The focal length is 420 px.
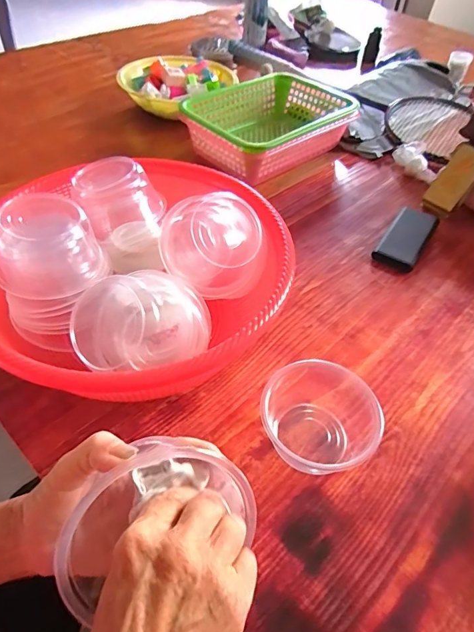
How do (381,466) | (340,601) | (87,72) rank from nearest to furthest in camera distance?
(340,601) → (381,466) → (87,72)

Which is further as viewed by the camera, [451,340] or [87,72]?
[87,72]

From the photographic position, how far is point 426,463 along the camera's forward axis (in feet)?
1.417

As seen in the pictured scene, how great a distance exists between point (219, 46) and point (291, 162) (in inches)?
23.15

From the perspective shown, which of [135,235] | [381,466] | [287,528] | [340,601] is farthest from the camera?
[135,235]

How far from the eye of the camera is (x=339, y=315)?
0.565 meters

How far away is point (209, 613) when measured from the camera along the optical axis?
0.210 metres

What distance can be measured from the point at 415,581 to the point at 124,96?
104.0 cm

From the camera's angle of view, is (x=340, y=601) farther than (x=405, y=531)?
No

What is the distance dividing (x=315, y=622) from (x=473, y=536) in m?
0.168

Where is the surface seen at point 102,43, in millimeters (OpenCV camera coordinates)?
(-393, -796, 1234)

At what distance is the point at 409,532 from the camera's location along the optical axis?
1.271 feet

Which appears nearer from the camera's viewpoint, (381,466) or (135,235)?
(381,466)

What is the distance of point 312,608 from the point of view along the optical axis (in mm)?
346

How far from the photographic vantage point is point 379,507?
1.317 feet

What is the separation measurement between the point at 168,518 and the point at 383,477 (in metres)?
0.262

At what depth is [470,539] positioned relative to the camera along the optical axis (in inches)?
15.10

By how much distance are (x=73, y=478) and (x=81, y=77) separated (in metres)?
1.096

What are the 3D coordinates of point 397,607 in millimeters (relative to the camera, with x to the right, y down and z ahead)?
(135, 246, 349)

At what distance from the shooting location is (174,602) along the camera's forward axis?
20.7cm

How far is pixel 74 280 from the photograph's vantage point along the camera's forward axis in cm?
42.8

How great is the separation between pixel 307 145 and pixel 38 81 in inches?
27.43

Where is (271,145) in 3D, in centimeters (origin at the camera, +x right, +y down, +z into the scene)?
(5.7, -28.0, 69.2)
